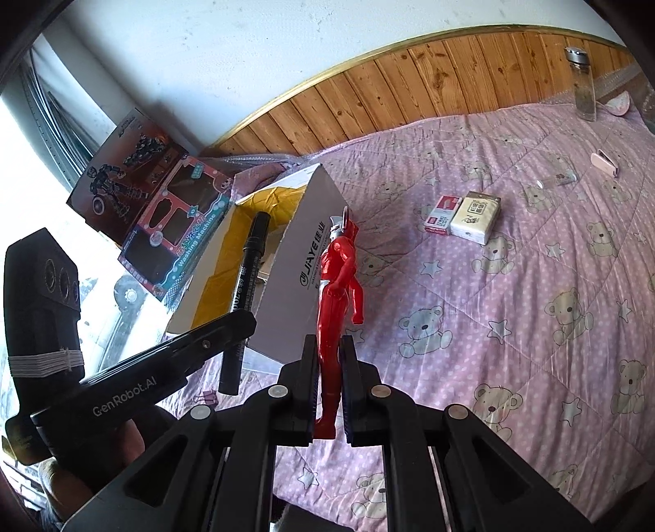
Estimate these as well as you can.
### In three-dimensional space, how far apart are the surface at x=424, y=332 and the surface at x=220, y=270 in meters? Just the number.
0.375

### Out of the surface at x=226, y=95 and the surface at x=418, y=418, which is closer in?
surface at x=418, y=418

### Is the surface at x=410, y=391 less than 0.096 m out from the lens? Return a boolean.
False

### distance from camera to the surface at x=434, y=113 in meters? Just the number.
0.523

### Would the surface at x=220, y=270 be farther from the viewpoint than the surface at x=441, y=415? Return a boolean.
True

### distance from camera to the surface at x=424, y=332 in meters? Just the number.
0.265

